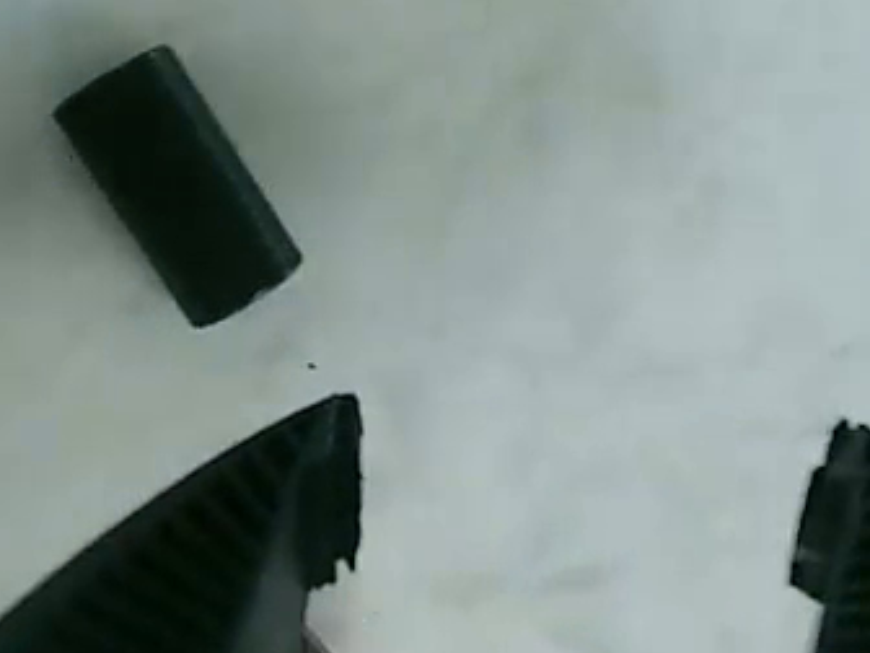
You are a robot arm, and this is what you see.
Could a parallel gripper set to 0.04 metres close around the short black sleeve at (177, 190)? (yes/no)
Yes.
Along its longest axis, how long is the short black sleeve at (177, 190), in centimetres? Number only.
3.5
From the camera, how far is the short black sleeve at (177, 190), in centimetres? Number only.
15.3
